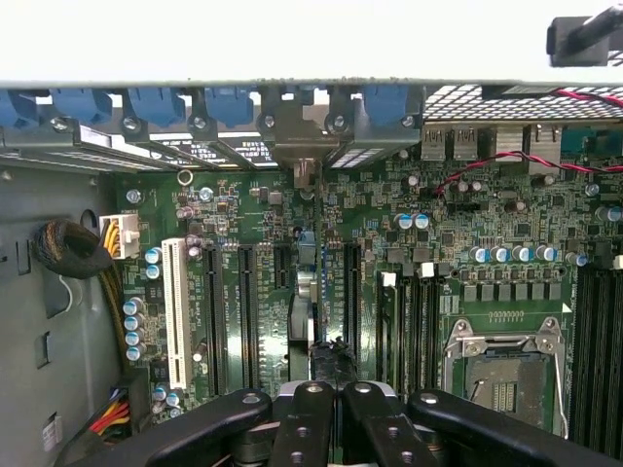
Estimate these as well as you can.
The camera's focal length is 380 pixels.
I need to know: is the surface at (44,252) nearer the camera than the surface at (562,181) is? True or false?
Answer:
True.
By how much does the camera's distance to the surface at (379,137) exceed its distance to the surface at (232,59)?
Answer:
4.3 cm.
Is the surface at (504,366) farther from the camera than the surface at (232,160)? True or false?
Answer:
True.
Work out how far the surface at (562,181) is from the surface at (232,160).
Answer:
19.3 cm.
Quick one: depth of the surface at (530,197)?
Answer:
22.7 cm.
